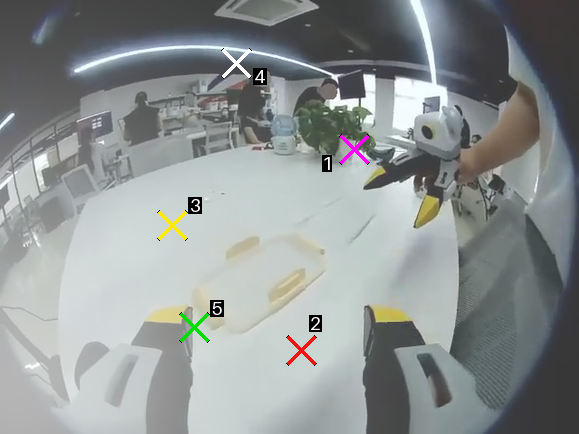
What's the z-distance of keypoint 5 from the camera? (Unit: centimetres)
approx. 18.5 centimeters

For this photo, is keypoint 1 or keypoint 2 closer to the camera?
keypoint 2

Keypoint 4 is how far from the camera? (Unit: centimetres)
approx. 401.8 centimeters

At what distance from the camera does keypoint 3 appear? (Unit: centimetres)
approx. 37.6 centimeters

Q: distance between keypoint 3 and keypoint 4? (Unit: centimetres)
approx. 588.4 centimeters

